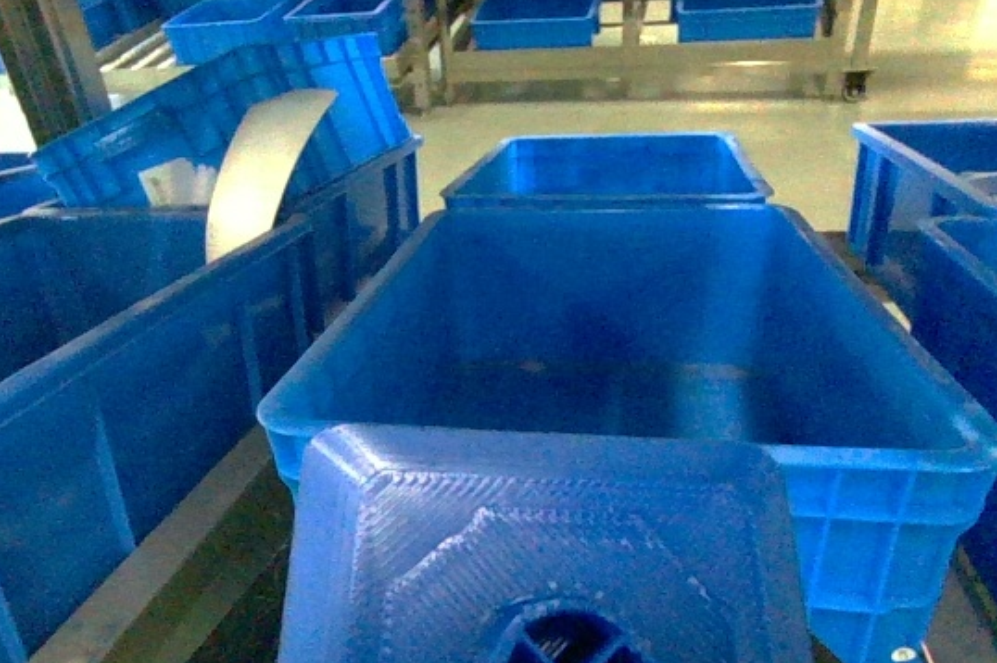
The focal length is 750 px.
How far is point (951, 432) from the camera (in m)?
0.319
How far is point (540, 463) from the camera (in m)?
0.065
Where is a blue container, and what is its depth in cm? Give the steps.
Pixel: (527, 613)
Endpoints: (286, 611), (801, 611)
Size in pixels = 801 - 286 = 515 px
True size ≈ 4.3 cm
Depth = focal length * true size / size in pixels = 750 * 4.3 / 515 = 6.3 cm
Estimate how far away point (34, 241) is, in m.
0.829
